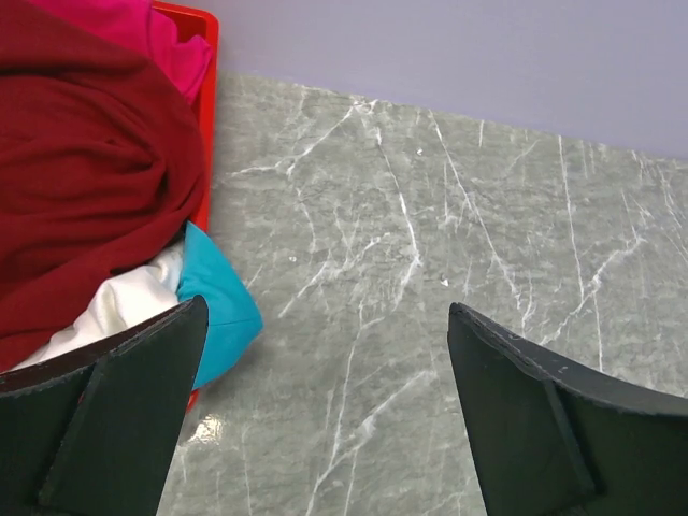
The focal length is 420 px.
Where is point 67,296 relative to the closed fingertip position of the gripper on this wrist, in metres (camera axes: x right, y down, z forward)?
(-0.175, 0.006, 0.125)

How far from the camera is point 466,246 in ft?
1.70

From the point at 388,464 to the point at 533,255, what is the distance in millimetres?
330

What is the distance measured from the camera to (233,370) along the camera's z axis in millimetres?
373

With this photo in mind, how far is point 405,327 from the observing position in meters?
0.44

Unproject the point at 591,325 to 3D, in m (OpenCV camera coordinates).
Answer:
(0.309, 0.080, 0.517)

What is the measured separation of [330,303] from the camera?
0.43m

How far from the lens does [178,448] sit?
1.091 feet

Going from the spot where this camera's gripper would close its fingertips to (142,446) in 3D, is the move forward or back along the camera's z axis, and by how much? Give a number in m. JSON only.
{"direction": "back", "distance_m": 0.047}

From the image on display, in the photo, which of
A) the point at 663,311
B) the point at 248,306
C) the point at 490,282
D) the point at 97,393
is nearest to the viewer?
the point at 97,393

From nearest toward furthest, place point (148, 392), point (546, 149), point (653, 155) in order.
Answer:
point (148, 392) < point (546, 149) < point (653, 155)

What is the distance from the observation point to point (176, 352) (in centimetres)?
12.2

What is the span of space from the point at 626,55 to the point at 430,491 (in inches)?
24.28

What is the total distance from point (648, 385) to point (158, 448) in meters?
0.58

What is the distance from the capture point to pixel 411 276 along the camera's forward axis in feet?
1.56

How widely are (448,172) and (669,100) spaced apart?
1.302 ft

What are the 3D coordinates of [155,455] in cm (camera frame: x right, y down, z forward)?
(-4.9, 5.1, 11.0)

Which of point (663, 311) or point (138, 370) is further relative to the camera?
point (663, 311)

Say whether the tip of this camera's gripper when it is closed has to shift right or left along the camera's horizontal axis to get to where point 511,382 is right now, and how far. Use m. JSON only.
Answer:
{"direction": "right", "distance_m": 0.043}

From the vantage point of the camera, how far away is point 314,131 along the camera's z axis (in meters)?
0.54

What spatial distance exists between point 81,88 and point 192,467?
31.1 cm

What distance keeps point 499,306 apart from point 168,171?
0.38 metres

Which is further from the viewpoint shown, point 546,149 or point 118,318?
point 546,149

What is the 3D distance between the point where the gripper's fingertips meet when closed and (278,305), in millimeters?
271

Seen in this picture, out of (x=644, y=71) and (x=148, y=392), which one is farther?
(x=644, y=71)

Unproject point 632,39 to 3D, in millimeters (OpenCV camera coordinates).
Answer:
(387, -295, 555)

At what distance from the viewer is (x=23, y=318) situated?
26.7cm
